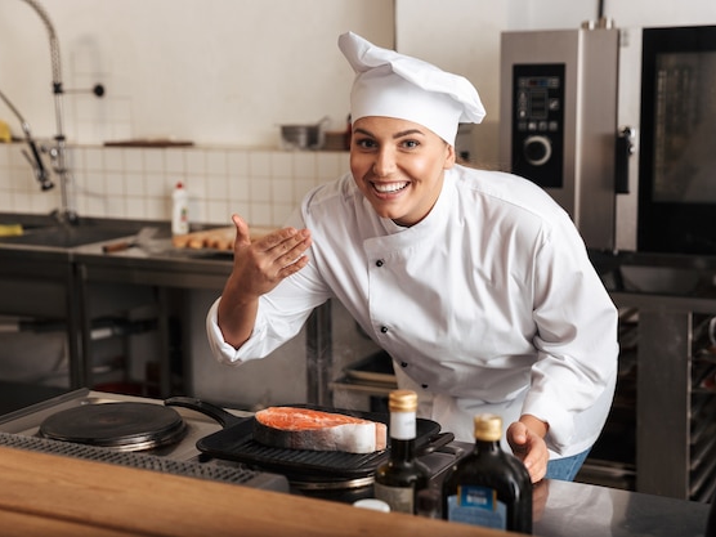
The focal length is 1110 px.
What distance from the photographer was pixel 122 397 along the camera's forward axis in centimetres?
219

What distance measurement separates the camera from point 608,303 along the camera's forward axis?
2.19 metres

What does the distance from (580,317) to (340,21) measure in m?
2.60

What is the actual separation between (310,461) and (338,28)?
122 inches

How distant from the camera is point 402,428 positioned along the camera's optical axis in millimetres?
1327

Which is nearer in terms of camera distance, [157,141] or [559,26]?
[559,26]

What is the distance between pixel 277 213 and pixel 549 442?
262 centimetres

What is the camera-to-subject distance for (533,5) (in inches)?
159

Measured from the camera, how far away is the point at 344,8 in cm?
444

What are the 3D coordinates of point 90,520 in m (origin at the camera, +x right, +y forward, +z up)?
(-0.31, 1.28, -0.29)

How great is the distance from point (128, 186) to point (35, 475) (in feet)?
11.6

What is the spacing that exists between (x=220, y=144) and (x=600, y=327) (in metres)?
2.88

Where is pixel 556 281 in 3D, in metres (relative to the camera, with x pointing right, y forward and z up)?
(0.39, 2.18, -0.03)

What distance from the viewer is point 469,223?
2.31 metres

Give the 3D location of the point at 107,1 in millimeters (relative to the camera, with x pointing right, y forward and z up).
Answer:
(-1103, 4871, 1174)

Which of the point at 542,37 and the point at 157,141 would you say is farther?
the point at 157,141

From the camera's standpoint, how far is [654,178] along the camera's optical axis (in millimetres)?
3428

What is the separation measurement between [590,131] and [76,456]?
7.54 ft

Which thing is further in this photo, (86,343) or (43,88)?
(43,88)

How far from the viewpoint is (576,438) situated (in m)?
2.36

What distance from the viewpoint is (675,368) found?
3.35m

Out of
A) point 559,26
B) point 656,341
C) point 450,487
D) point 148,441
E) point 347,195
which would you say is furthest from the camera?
point 559,26

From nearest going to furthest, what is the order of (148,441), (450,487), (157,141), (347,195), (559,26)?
1. (450,487)
2. (148,441)
3. (347,195)
4. (559,26)
5. (157,141)
